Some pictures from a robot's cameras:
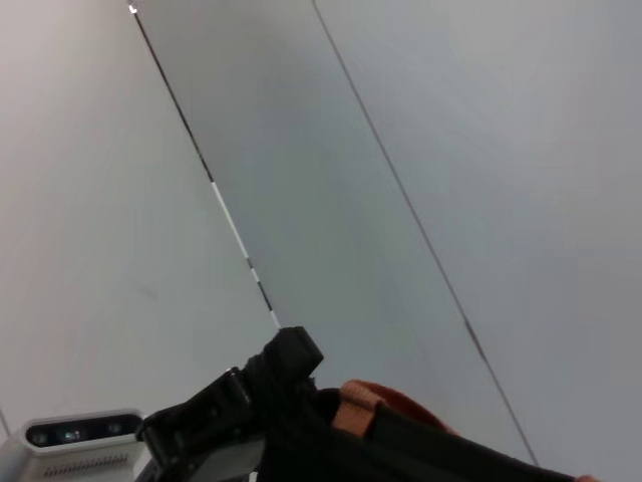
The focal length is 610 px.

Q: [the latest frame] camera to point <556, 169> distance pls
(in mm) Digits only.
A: 532
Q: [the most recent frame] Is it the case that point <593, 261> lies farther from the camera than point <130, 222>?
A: no
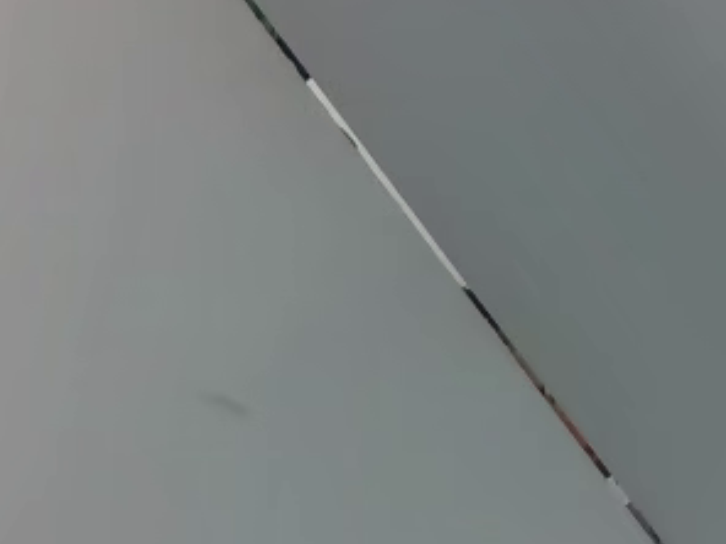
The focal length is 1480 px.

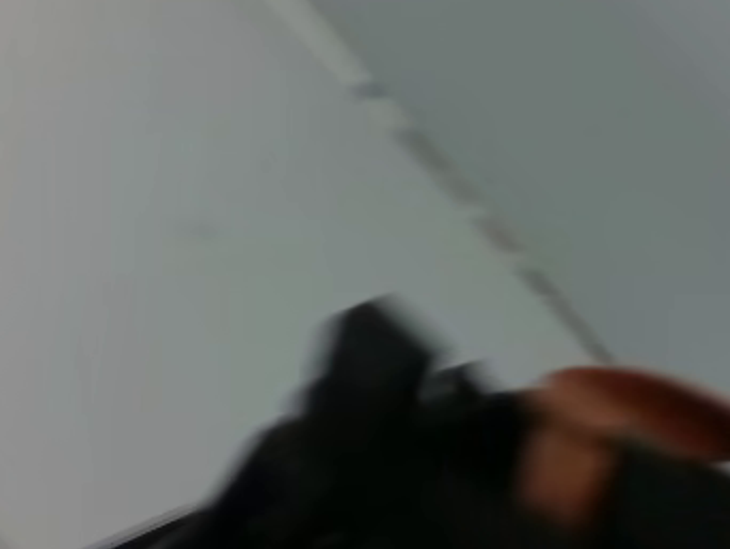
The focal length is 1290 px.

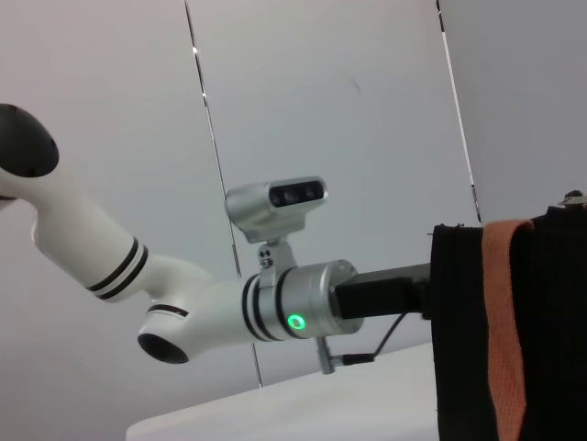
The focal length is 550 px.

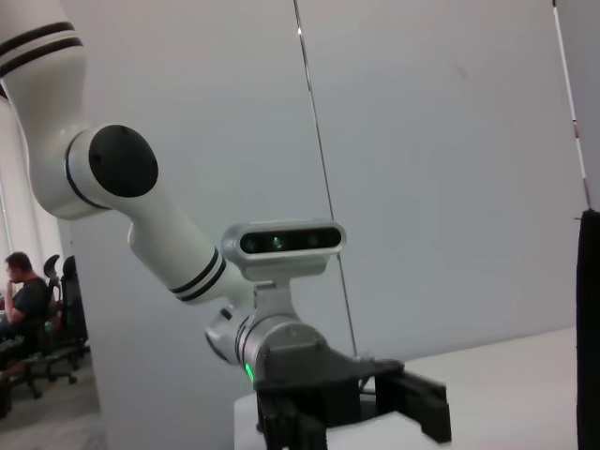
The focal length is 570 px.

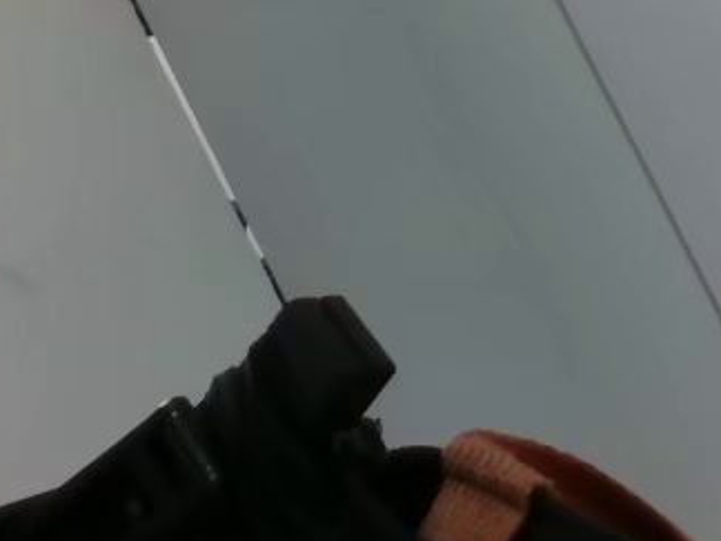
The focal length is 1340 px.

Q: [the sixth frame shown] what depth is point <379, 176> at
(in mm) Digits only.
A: 831
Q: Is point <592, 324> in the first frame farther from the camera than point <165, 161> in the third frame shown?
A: no
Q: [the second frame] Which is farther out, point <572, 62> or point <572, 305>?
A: point <572, 305>
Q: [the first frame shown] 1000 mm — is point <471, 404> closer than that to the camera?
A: yes
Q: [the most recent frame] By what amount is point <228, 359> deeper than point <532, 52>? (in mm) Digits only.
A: 270
